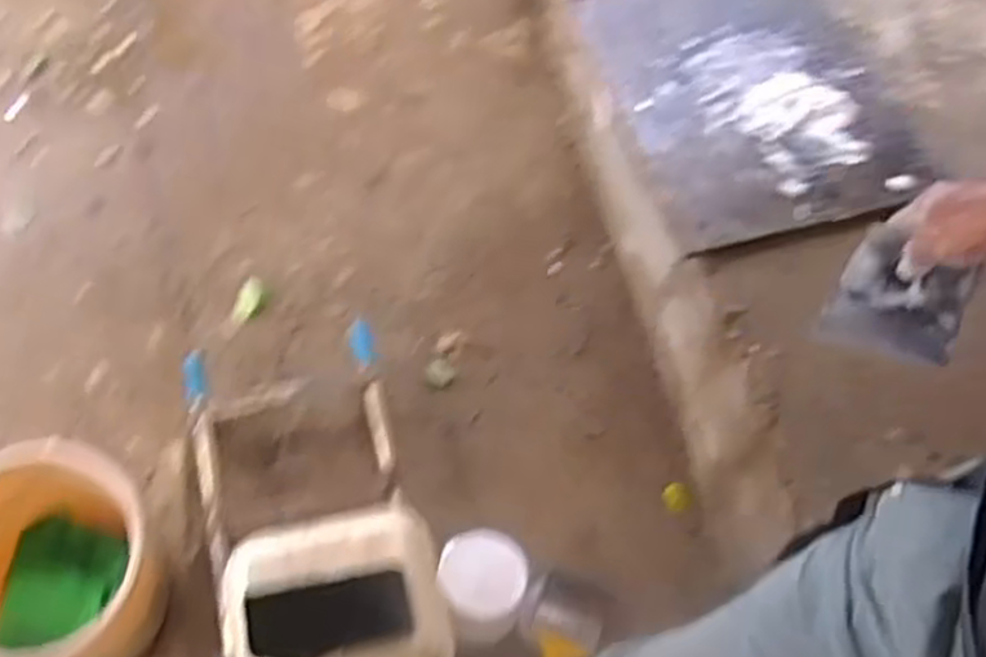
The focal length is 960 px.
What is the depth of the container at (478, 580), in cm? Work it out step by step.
Opposite edges: (484, 528), (484, 646)
Real span ≈ 16.2 cm
Span in the image = 646 − 528 = 118 px
Distance from the camera = focal length × real span / span in the image = 960 × 16.2 / 118 = 131.8 cm
